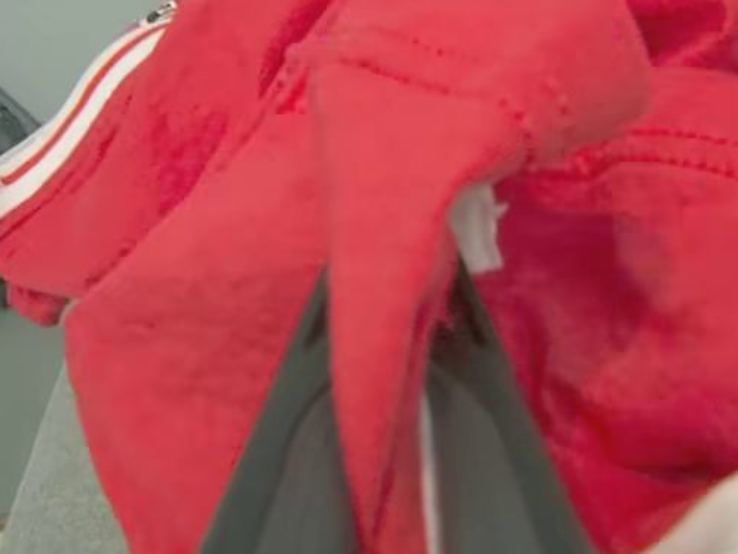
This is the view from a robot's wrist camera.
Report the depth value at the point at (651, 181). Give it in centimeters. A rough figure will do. 11 cm
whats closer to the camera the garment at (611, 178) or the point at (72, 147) the garment at (611, 178)
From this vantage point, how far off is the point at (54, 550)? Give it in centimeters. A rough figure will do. 22 cm
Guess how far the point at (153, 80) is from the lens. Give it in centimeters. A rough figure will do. 21 cm
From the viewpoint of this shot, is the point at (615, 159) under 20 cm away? yes
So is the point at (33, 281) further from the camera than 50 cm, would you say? no
